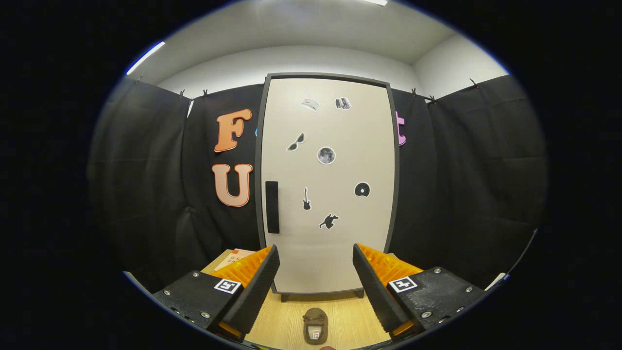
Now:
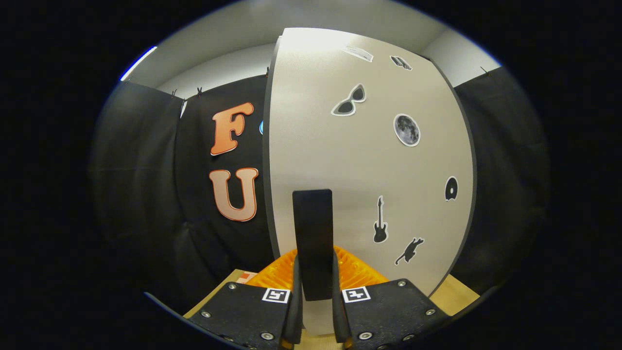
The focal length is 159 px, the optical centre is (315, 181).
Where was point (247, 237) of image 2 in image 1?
[239, 220]
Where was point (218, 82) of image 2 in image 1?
[222, 85]
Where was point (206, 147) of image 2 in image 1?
[210, 144]
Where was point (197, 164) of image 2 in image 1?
[201, 157]
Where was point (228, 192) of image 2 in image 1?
[227, 183]
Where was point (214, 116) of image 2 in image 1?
[217, 118]
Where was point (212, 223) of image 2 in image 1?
[210, 209]
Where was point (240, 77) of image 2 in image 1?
[242, 83]
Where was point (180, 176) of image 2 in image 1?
[185, 167]
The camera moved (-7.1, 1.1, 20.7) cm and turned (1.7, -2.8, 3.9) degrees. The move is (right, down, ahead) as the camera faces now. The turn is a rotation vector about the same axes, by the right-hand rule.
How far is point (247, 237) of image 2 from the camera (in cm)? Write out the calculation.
Match in image 1: (239, 220)
Lens distortion: too large to triangulate
Depth ≈ 74.2 cm
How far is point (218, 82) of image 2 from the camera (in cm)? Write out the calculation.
Match in image 1: (222, 85)
Lens distortion: too large to triangulate
Depth ≈ 79.0 cm
